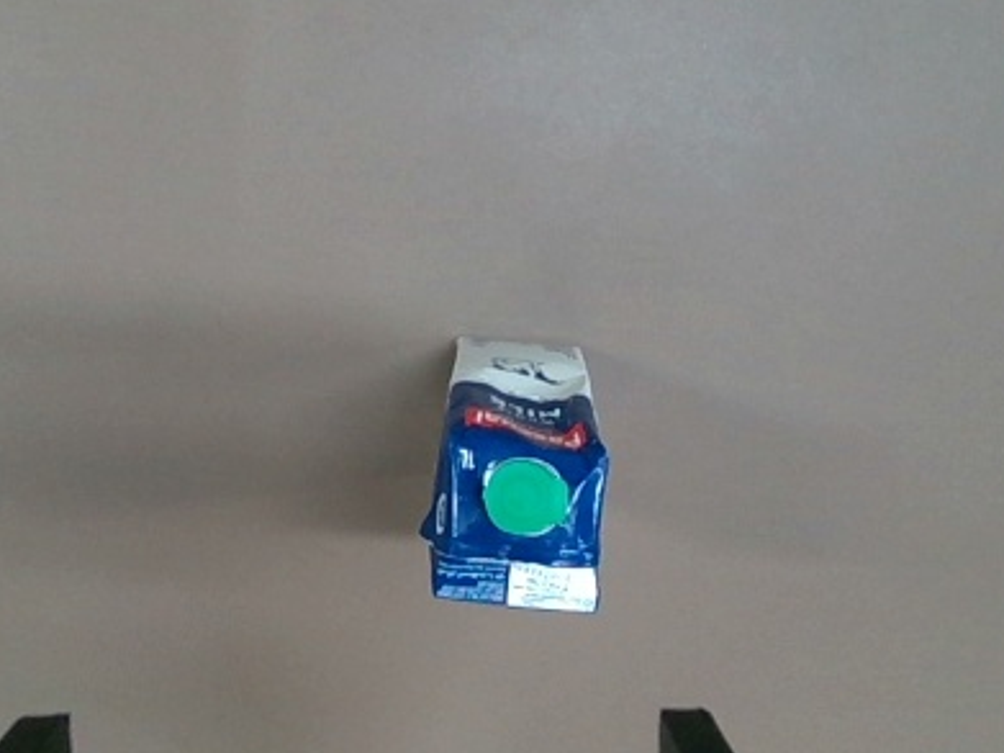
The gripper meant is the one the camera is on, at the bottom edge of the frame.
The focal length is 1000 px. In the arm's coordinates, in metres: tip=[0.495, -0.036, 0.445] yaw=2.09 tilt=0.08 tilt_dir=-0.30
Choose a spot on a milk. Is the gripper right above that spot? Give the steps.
Milk: at (519, 492)
Where the gripper would land: (451, 338)
Error right in the image ≈ 0.034 m
Error up in the image ≈ -0.035 m
Image right, in the arm's axes = (cos(yaw), sin(yaw)) = (cos(2.09), sin(2.09)) = (-0.496, 0.868)
Image up, in the arm's axes = (-sin(yaw), cos(yaw)) = (-0.868, -0.496)
Move = error right * image right + error up * image up = 0.034 * (-0.496, 0.868) + (-0.035) * (-0.868, -0.496) = (0.014, 0.047) m
New position = tip + move = (0.495, -0.036) + (0.014, 0.047) = (0.509, 0.011) m
Distance to move = sqrt(0.014^2 + 0.047^2) = 0.049 m
Lined up (within 0.02 m)? 0.049 >= 0.02, so no
